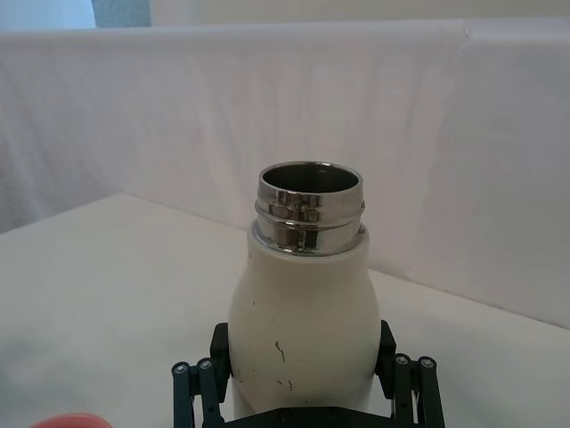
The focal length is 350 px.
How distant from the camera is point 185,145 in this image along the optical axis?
558 millimetres

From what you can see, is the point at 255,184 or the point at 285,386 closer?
the point at 285,386

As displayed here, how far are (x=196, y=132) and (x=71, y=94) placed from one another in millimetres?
312

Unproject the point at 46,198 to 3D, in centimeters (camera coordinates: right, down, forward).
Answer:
(-61.3, -5.4, 88.4)

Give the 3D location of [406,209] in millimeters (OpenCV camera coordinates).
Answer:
(140, -11, 415)

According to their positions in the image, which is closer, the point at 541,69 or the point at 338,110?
the point at 541,69

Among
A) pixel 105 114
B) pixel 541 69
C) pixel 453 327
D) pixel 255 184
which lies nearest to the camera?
pixel 541 69

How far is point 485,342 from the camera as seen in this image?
358 mm

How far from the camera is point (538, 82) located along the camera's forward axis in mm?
306

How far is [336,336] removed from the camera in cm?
13.0

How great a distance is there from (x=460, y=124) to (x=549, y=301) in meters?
0.215

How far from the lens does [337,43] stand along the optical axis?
383mm

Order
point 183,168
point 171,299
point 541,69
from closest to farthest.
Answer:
point 541,69
point 171,299
point 183,168

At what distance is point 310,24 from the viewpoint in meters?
0.402

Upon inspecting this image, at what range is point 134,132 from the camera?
1.997 feet

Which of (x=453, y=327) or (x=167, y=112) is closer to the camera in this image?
(x=453, y=327)

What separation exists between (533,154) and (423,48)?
146 millimetres

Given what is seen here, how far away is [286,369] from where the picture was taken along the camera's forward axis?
132mm

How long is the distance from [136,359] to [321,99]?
1.123 feet

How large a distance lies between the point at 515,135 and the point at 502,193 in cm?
6.0

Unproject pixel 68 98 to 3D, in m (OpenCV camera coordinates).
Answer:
(-0.422, -0.233, 0.667)

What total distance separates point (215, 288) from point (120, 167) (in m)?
0.378

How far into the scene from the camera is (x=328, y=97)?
16.13 inches
